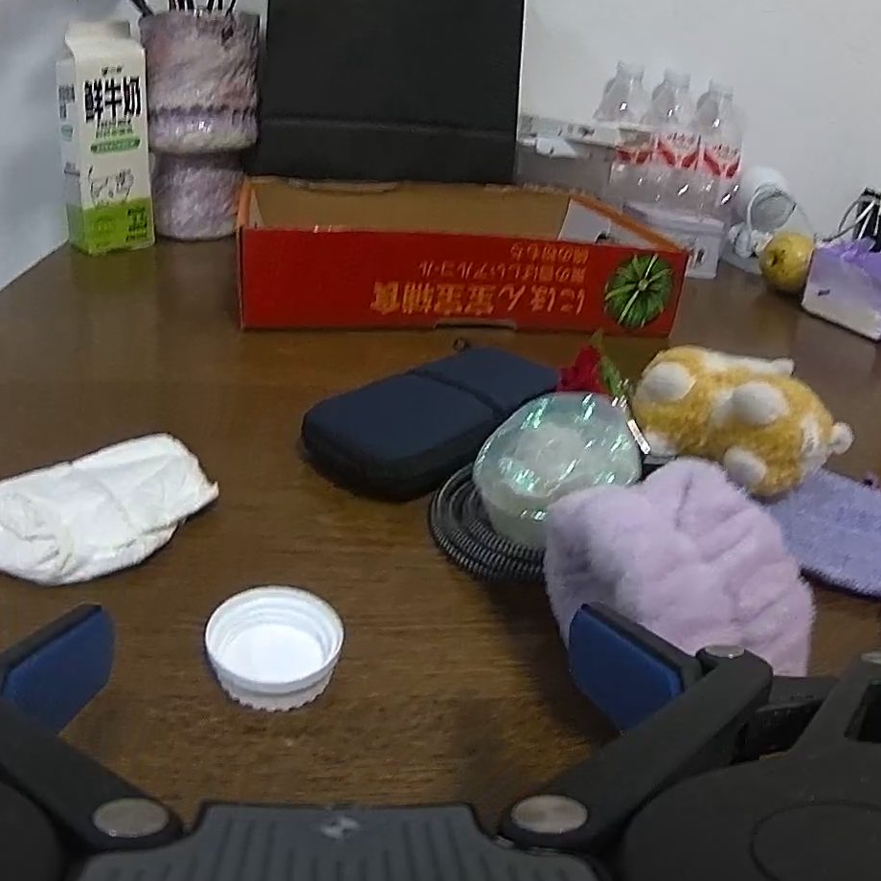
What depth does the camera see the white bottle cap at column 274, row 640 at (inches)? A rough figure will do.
Roughly 8 inches.
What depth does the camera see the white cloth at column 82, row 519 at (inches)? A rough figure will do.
Roughly 11 inches.
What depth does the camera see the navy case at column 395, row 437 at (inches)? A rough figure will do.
Roughly 12 inches.
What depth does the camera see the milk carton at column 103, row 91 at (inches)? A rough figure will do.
Roughly 24 inches.
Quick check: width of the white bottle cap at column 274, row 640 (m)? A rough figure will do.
Somewhere near 0.04 meters.
